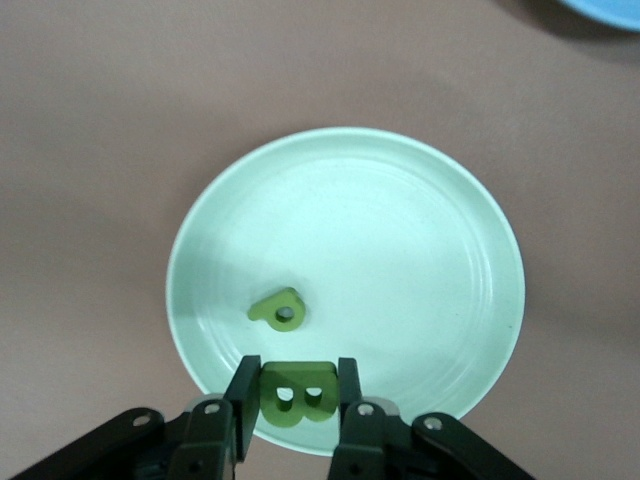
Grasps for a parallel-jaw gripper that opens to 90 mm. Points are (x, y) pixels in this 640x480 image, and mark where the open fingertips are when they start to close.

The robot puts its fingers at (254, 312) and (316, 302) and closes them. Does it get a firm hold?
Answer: No

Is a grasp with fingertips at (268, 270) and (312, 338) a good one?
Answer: Yes

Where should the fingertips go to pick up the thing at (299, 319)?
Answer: [[261, 274], [296, 344]]

